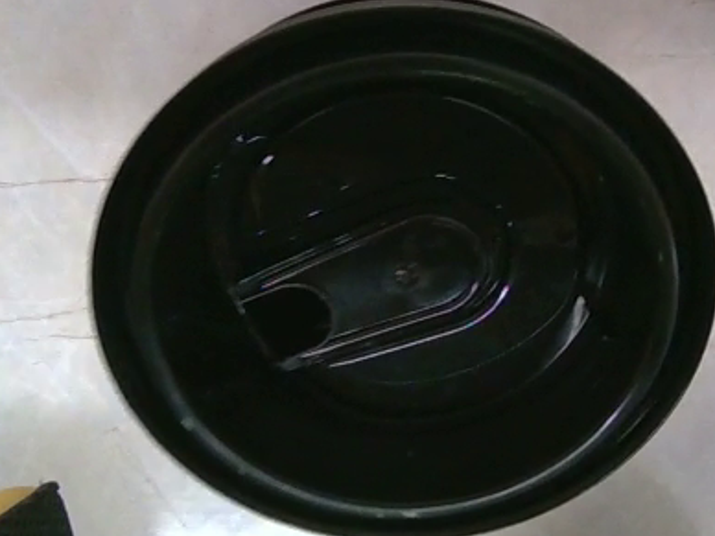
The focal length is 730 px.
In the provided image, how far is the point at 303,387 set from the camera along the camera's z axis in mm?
133

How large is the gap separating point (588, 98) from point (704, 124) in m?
0.086

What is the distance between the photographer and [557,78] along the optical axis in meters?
0.107

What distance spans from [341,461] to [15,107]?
10.6 cm

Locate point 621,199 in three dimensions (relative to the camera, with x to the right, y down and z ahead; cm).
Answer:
(4.4, -1.1, 11.6)

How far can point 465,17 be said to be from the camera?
0.346 feet

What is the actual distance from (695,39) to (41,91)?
0.154 metres

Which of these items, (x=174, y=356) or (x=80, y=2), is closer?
(x=174, y=356)

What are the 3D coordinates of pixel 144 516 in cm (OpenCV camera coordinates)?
(-5.2, 6.1, 18.4)

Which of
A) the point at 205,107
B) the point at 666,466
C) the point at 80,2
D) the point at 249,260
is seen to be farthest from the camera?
the point at 666,466

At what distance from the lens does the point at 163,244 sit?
106mm

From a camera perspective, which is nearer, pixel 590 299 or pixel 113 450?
pixel 590 299

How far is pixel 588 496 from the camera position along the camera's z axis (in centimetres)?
19.2

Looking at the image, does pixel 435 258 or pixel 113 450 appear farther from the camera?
pixel 113 450

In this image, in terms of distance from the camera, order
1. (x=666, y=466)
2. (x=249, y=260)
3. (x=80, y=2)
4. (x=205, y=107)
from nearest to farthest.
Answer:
(x=205, y=107), (x=249, y=260), (x=80, y=2), (x=666, y=466)

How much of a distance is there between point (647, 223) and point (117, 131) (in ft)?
0.382

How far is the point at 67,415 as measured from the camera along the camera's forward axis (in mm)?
178

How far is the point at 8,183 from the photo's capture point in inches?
6.59

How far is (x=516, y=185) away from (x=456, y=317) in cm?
2.6

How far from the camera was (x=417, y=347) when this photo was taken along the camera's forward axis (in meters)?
0.133

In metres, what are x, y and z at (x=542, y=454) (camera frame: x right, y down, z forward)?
(0.033, 0.033, 0.129)

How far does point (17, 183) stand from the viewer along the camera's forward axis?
16.8cm

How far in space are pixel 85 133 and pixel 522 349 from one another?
10.7 centimetres
